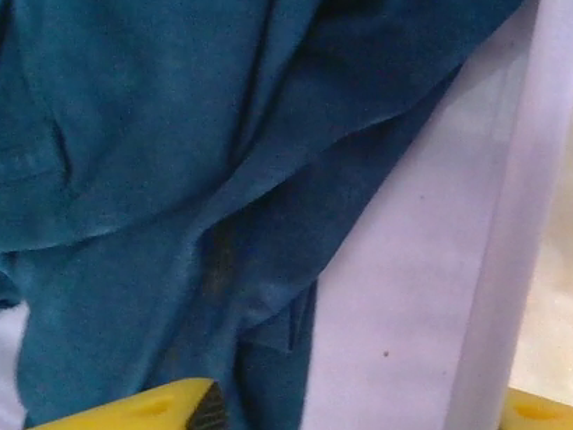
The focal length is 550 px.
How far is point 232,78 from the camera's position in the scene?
13.8 centimetres

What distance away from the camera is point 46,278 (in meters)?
0.163

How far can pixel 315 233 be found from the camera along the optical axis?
15.1cm

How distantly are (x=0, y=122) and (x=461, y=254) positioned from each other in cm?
13.5

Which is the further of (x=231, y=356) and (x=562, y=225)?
(x=231, y=356)

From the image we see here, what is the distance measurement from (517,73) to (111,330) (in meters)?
0.128

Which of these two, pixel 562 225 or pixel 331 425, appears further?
pixel 331 425

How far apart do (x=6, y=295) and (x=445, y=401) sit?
0.497 feet

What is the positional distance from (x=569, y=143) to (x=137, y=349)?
0.125 meters

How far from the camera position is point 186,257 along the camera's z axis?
5.78 inches

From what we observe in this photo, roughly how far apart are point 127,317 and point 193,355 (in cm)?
2.1

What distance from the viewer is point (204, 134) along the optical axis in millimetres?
141

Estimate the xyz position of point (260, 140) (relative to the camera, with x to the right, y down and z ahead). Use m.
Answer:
(-0.006, -0.019, 0.141)

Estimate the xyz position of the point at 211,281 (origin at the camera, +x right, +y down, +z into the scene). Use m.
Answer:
(-0.020, 0.018, 0.156)

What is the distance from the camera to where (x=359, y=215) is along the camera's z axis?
149 mm

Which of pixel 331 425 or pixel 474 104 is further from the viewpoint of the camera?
pixel 331 425

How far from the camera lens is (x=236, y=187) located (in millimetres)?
142

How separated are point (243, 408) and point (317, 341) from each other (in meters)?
0.030

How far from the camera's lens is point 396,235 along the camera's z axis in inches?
5.93

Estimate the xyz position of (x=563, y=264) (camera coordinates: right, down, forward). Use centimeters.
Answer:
(7.0, 1.3, 13.3)

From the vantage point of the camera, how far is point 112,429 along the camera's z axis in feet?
0.247
